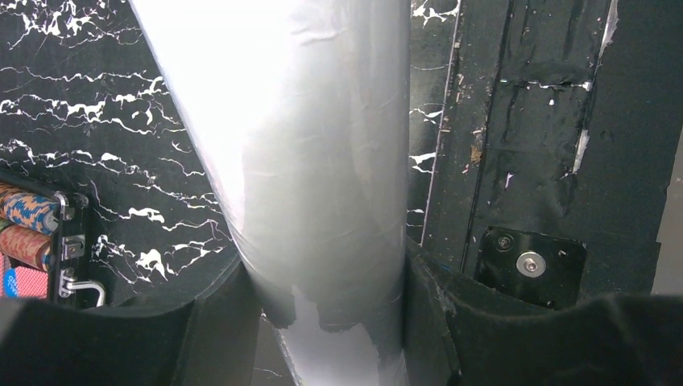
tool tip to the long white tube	97 mm.
